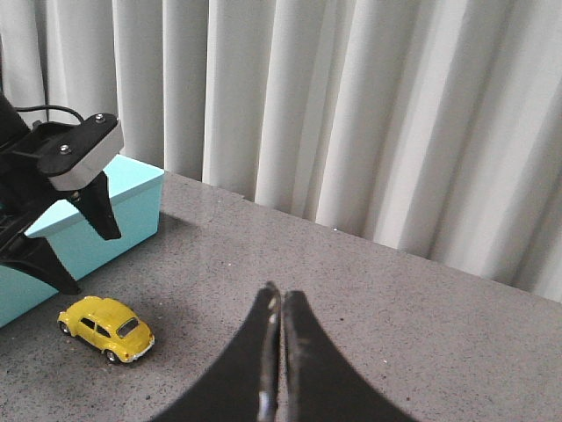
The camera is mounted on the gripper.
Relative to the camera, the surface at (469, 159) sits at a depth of sixty-four centimetres.
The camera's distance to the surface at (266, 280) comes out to fifty-nine centimetres.
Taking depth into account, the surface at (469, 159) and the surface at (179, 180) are fifty-two centimetres apart.
